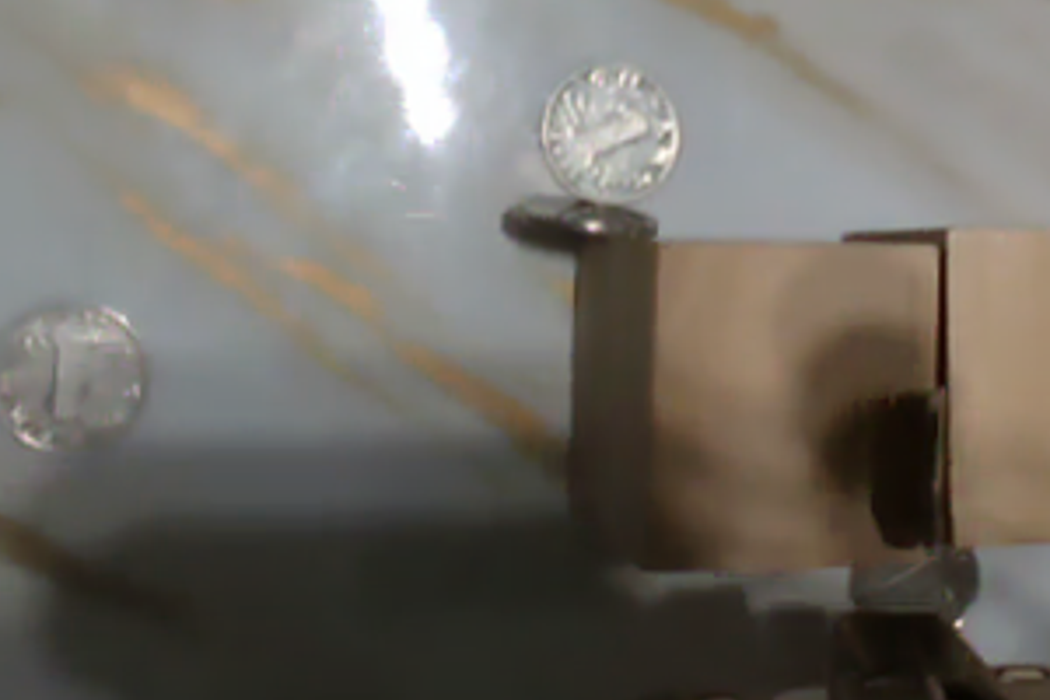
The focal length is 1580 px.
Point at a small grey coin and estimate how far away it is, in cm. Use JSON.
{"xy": [68, 355], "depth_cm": 26.4}
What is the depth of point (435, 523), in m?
0.278
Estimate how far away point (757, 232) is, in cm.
29.0
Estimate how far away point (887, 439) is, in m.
0.244
